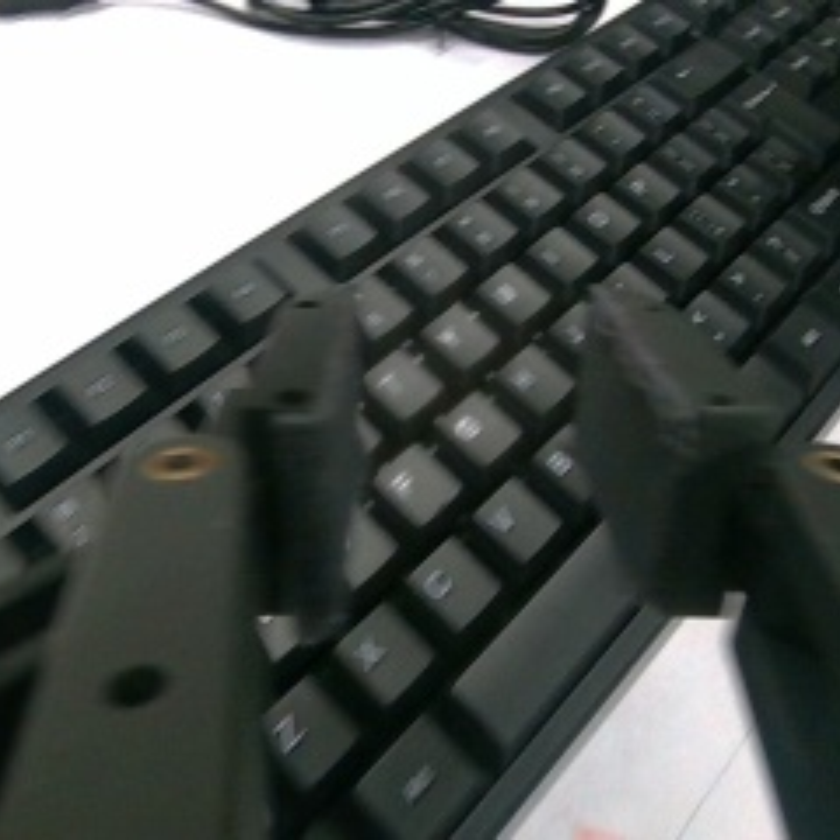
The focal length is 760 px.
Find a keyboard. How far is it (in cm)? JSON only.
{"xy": [701, 166], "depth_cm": 21.1}
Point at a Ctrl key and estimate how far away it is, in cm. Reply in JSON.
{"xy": [418, 792], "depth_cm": 12.8}
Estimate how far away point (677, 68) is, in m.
0.233
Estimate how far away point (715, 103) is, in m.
0.234
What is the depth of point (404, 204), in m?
0.189
